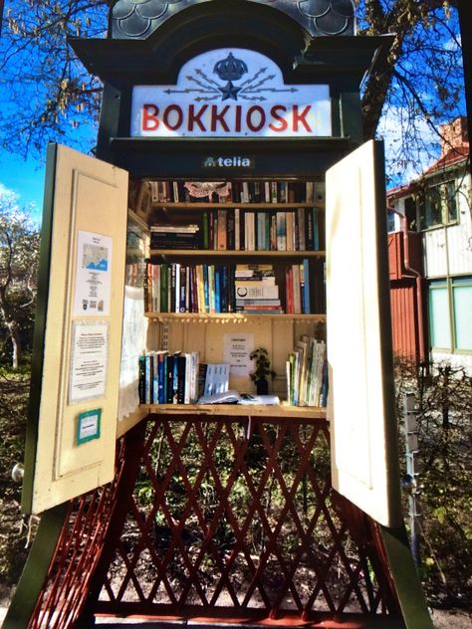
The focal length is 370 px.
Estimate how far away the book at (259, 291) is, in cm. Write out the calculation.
Edges: (235, 290), (278, 290)
Real size ≈ 30.2 cm
Size in pixels = 278 - 235 = 43 px
Depth = focal length · real size / size in pixels = 370 · 30.2 / 43 = 259.9 cm
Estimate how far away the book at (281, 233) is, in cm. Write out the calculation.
Edges: (281, 212), (281, 251)
Real size ≈ 26.8 cm
Size in pixels = 251 - 212 = 39 px
Depth = focal length · real size / size in pixels = 370 · 26.8 / 39 = 254.3 cm
